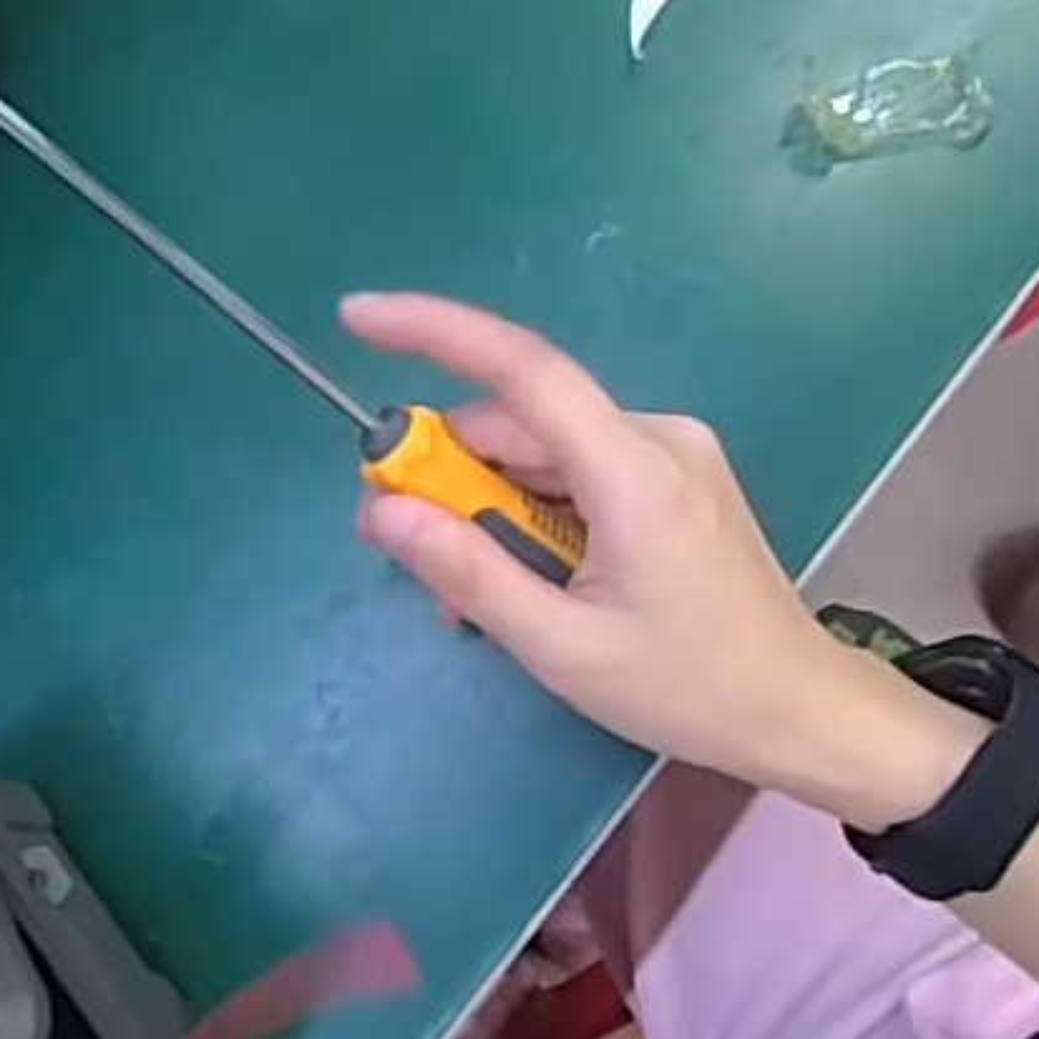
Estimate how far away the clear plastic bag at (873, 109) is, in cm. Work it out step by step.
Endpoints: (780, 138), (991, 103)
Physical span ≈ 6.1 cm
Span in pixels = √((991 − 780)² + (138 − 103)²) = 214 px
Focal length ≈ 1440 px
Distance = focal length × physical span / span in pixels = 1440 × 6.1 / 214 = 41.0 cm
